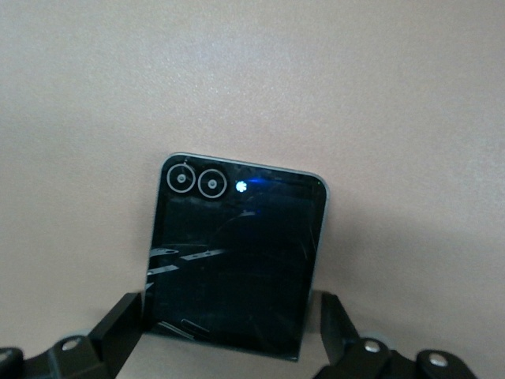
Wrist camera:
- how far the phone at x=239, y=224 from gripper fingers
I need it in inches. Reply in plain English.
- Straight-line range from the fingertips to the phone at x=239, y=224: 2.1 in.
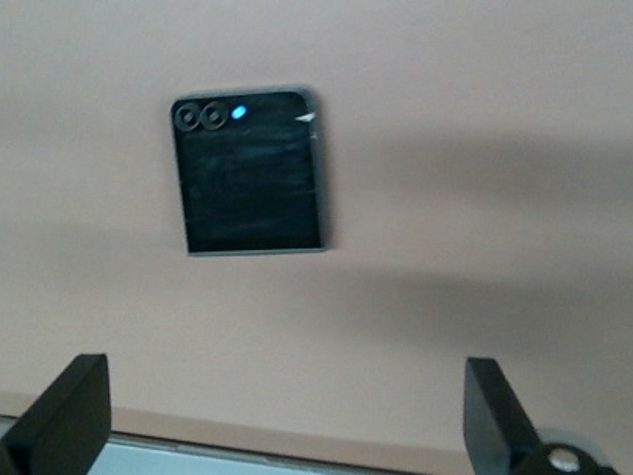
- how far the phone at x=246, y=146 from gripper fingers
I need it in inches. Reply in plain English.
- Straight-line range from the fingertips to the phone at x=246, y=146: 6.3 in.
